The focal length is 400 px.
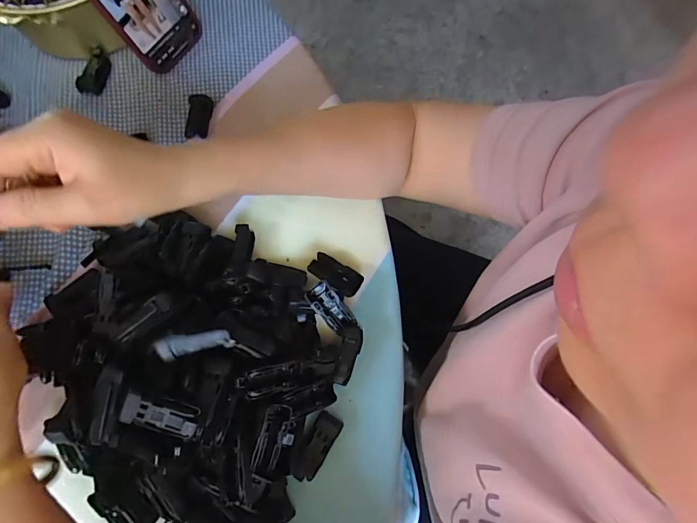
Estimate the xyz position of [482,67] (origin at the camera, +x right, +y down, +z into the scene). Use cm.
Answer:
(49.1, -70.6, 146.3)

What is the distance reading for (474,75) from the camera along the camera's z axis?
1457 millimetres

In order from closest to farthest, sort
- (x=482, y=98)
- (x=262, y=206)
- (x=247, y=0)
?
1. (x=262, y=206)
2. (x=247, y=0)
3. (x=482, y=98)

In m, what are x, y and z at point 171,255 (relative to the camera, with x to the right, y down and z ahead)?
(-0.138, -0.005, 0.314)

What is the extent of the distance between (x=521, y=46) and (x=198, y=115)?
150.7cm

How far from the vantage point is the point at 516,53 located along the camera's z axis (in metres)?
1.48

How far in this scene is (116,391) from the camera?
248 millimetres

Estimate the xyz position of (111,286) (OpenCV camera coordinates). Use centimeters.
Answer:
(-17.5, 1.8, 29.6)

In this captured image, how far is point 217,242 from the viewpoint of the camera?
13.01 inches

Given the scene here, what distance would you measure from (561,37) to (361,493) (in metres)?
1.68

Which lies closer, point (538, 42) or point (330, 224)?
point (330, 224)

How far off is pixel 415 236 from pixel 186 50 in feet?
1.35

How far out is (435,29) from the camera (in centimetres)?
147.4

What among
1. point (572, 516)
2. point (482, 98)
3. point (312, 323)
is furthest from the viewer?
point (482, 98)

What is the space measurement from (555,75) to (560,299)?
1670 mm

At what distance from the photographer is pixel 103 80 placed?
1.363ft

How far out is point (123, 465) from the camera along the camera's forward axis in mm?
255

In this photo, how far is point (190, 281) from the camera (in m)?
0.31

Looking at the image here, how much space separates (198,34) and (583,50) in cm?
148.0

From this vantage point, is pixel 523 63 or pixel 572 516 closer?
pixel 572 516

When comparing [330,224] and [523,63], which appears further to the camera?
[523,63]

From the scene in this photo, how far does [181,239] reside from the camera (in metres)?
0.32

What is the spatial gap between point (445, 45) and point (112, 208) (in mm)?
1508
